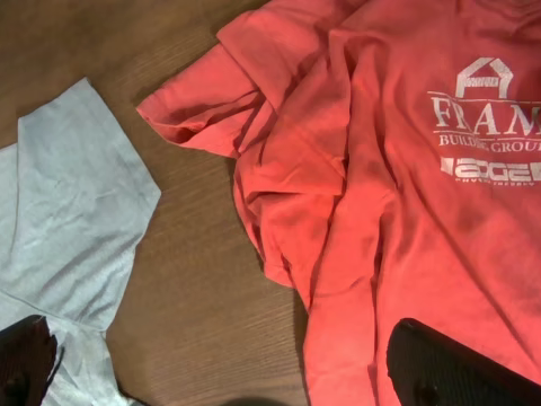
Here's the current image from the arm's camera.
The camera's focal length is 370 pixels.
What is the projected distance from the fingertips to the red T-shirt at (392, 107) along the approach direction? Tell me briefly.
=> Approx. 0.200 meters.
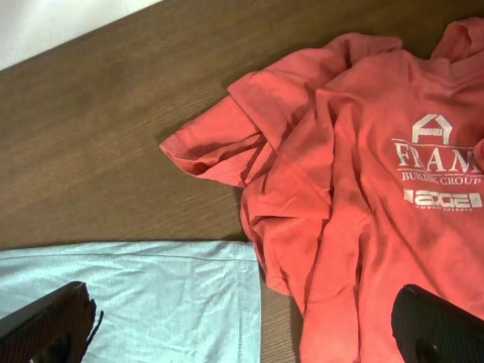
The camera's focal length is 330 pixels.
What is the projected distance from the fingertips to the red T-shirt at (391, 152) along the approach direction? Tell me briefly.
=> Approx. 0.218 meters.
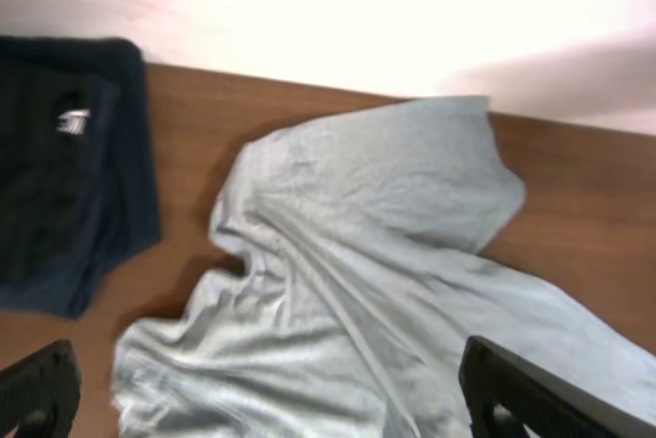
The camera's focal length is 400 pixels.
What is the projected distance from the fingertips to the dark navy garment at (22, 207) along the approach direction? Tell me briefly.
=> Approx. 0.227 meters.
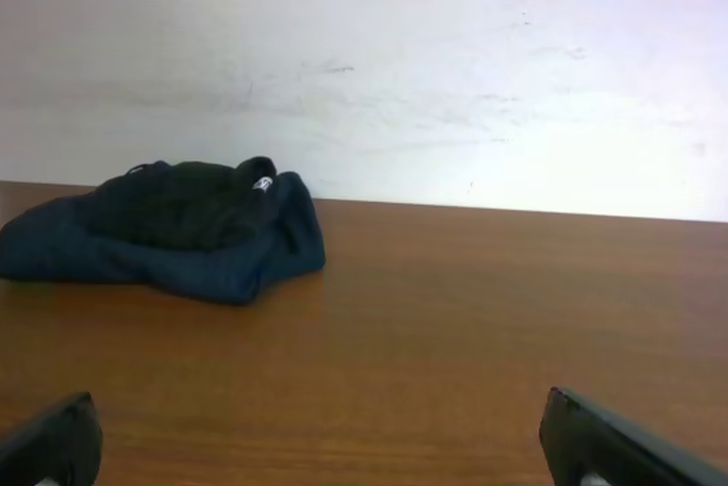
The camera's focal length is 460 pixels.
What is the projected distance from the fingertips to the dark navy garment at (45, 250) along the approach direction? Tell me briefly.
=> Approx. 0.299 meters.
